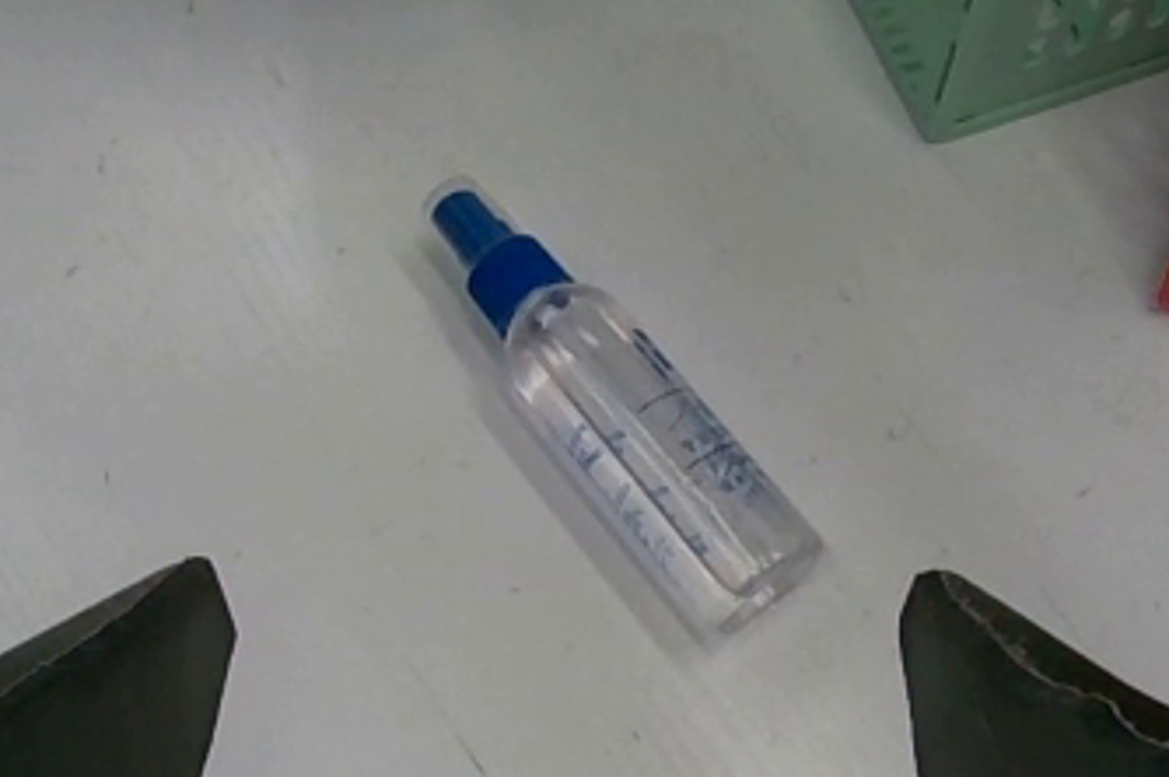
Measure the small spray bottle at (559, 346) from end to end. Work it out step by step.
True span ~ 13.2 cm
Edges: (435, 196), (772, 604)
Span in pixels = sqrt((772 - 435)**2 + (604 - 196)**2) = 529 px
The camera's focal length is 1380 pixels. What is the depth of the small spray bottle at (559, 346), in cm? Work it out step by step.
Distance = focal length * true span / span in pixels = 1380 * 13.2 / 529 = 34.4 cm
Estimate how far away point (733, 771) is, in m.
0.31
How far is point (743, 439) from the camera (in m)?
0.34
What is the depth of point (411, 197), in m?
0.37
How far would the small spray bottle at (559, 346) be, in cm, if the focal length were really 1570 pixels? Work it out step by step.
Distance = focal length * true span / span in pixels = 1570 * 13.2 / 529 = 39.2 cm
